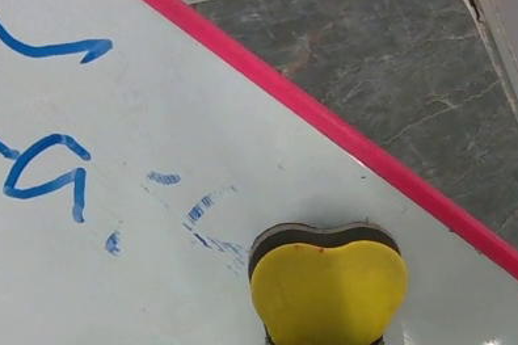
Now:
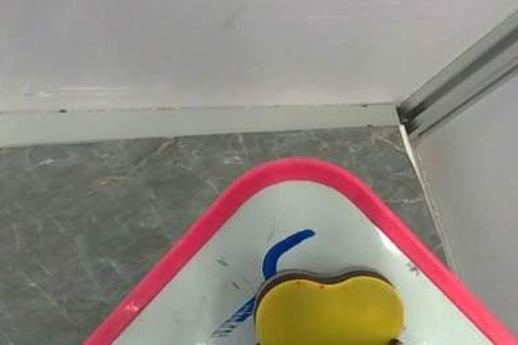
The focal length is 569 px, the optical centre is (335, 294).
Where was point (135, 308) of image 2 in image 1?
moved
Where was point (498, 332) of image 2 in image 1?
moved
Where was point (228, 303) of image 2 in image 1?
moved
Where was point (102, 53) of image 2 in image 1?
out of view
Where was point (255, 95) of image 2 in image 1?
out of view
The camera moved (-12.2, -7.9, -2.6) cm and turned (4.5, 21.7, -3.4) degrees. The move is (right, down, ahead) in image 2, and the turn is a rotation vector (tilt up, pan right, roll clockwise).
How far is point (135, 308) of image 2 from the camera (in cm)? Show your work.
In image 1: it moved, so can't triangulate
Depth by eye ~ 15.1 cm
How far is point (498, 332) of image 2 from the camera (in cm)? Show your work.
In image 1: it moved, so can't triangulate
Depth by eye ~ 16.2 cm
